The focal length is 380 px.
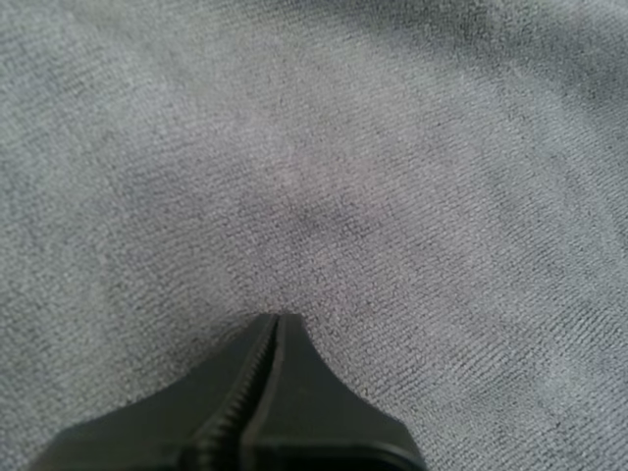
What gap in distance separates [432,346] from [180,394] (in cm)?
9.3

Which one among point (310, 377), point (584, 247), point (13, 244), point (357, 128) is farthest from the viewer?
point (584, 247)

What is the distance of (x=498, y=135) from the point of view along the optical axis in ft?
0.49

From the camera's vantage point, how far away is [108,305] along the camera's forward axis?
10.8cm

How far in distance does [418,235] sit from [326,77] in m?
0.06

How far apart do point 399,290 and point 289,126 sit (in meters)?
0.07

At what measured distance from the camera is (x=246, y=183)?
4.72 inches

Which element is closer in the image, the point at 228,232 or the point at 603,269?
the point at 228,232

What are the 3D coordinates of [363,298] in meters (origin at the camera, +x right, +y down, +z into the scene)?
(0.015, 0.023, 0.128)

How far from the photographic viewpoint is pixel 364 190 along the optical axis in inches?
5.14

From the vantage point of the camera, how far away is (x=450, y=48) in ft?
0.49

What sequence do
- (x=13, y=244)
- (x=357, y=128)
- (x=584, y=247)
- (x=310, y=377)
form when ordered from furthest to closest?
1. (x=584, y=247)
2. (x=357, y=128)
3. (x=13, y=244)
4. (x=310, y=377)

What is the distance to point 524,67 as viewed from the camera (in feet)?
0.52

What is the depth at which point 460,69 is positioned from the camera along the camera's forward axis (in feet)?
0.49

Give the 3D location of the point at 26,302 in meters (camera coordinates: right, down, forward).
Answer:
(-0.079, 0.020, 0.103)

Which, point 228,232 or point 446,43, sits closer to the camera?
point 228,232

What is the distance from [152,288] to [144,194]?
2.8 cm

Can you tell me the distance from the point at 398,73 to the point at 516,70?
0.183 ft

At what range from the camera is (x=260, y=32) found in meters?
0.13

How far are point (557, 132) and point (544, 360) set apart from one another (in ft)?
0.31

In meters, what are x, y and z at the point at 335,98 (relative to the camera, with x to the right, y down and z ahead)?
(0.006, -0.045, 0.132)

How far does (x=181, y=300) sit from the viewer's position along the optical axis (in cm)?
11.2

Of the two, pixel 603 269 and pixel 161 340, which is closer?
pixel 161 340
